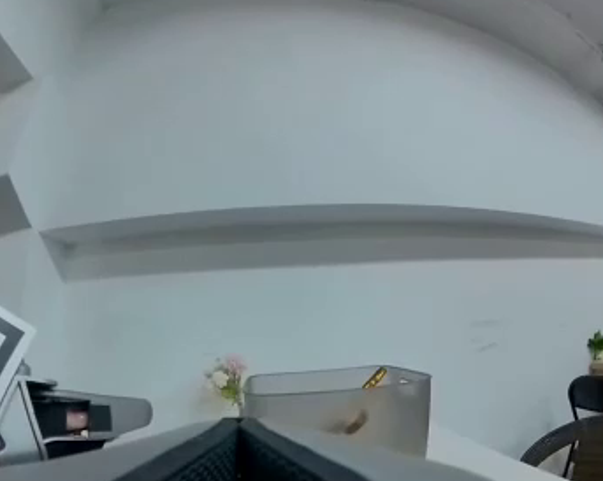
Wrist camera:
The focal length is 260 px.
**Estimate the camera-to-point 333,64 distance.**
The depth is 118.1 cm.

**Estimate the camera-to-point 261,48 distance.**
The depth is 115.9 cm.

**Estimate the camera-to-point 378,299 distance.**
The depth is 95.8 cm.

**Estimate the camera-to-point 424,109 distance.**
The depth is 116.7 cm.

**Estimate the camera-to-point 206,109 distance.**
The depth is 95.0 cm.

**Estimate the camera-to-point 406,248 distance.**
The depth is 106.4 cm.

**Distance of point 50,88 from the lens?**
Its depth is about 73.9 cm.

